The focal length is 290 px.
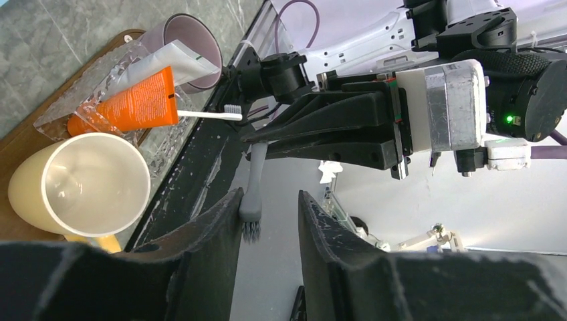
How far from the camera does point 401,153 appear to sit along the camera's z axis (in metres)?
0.20

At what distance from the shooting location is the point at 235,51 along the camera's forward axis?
593 millimetres

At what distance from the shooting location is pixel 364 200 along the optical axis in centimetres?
164.0

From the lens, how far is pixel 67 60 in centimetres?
32.5

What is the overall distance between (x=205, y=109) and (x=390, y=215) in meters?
1.42

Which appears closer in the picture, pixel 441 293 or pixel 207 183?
pixel 441 293

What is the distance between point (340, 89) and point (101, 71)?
221mm

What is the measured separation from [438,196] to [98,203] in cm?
151.0

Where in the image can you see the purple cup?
[184, 40]

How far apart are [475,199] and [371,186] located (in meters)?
0.48

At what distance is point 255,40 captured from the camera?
657mm

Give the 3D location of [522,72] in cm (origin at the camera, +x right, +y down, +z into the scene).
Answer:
(16.1, -6.0, 19.1)

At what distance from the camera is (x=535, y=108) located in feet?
0.61

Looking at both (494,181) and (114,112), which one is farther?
(494,181)

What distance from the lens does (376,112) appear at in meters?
0.19

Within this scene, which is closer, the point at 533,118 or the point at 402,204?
the point at 533,118

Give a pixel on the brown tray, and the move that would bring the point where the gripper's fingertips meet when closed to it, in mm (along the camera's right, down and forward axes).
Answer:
(23, 140), offset (-233, -37, 113)

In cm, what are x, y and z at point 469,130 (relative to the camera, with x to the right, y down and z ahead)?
(9.5, -1.6, 14.5)

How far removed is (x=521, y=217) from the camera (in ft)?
4.39
